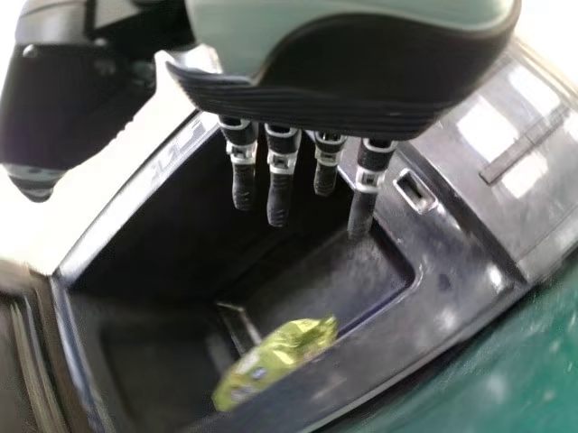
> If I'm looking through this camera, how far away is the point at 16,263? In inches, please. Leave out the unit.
10.4
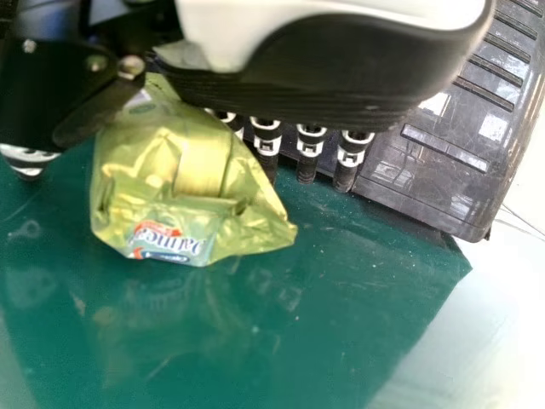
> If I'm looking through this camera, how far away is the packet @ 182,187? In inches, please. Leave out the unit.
3.2
